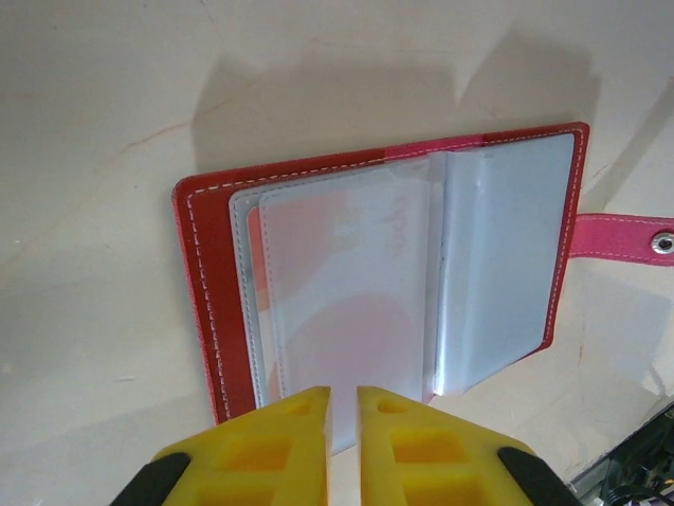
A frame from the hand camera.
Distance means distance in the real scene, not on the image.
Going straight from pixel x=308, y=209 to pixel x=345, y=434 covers 81 mm.
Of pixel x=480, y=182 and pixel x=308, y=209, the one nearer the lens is pixel x=308, y=209.
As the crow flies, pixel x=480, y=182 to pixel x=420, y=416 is 84 mm.
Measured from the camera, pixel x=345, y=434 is 140 mm away.
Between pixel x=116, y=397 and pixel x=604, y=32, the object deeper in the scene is pixel x=604, y=32.
